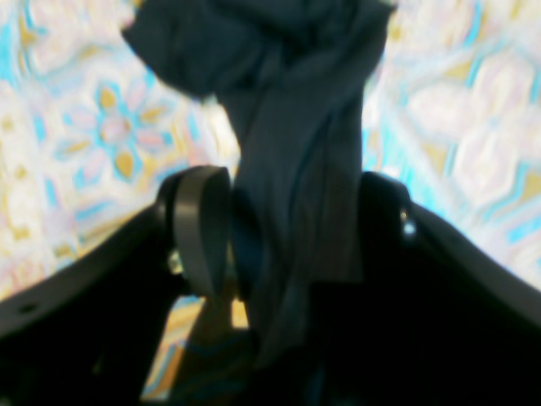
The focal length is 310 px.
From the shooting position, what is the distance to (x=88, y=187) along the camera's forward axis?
0.531ft

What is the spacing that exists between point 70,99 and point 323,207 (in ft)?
0.51

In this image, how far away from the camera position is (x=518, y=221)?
13.3 cm

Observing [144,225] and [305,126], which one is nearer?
[144,225]

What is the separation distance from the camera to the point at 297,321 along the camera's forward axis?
116mm

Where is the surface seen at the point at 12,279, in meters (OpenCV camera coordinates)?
(-0.121, 0.036, 0.152)

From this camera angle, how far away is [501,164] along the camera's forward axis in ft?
0.47

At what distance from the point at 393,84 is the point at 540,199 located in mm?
90

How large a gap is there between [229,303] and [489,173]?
13.4 cm

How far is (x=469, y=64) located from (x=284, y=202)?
13.1 centimetres

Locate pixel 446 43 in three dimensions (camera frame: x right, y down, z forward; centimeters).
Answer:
(9.8, -8.9, 16.6)

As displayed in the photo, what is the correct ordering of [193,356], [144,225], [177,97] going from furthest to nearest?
[177,97], [193,356], [144,225]

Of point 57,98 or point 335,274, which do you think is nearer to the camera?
point 335,274

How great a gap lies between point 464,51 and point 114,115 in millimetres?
196

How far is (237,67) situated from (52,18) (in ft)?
0.44

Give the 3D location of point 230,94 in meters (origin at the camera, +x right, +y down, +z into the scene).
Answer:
(-0.021, -0.058, 0.166)

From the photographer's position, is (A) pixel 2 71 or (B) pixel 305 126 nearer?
(B) pixel 305 126

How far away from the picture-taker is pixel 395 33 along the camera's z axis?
0.17 meters

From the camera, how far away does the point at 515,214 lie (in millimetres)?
135

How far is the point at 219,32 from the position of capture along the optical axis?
16.6 cm

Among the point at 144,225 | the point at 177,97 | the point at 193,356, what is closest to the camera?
the point at 144,225

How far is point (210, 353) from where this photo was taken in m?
0.12

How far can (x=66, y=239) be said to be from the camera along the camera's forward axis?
0.15 meters
